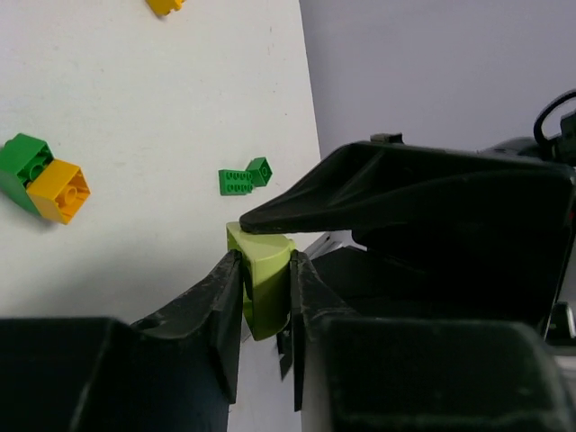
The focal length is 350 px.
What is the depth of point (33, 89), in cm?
25.8
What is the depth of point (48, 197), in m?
0.23
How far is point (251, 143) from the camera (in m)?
0.54
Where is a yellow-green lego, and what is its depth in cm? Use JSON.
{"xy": [266, 252], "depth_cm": 13.0}
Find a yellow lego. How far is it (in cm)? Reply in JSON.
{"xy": [58, 193], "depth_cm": 23.1}
